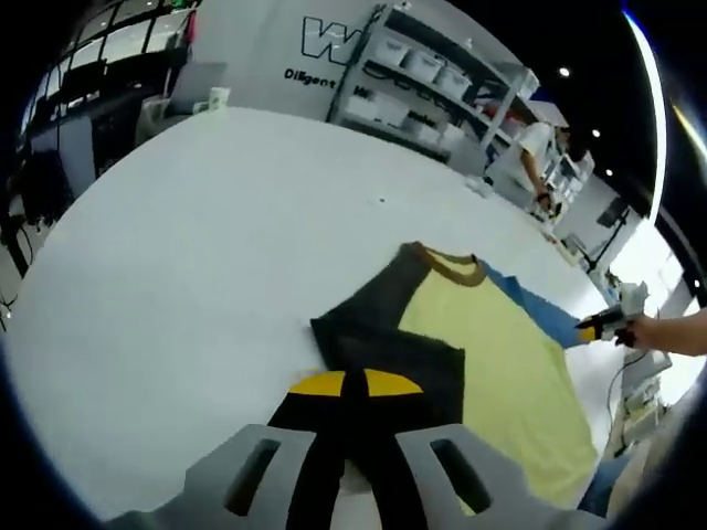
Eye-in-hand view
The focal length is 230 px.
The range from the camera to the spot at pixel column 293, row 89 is 71.5 in.
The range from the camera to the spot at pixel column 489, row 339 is 9.1 in.
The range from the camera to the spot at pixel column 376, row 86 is 77.1 in.
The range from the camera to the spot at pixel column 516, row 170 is 47.2 in.
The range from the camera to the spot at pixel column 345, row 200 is 13.3 in.
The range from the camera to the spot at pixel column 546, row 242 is 36.3 in.
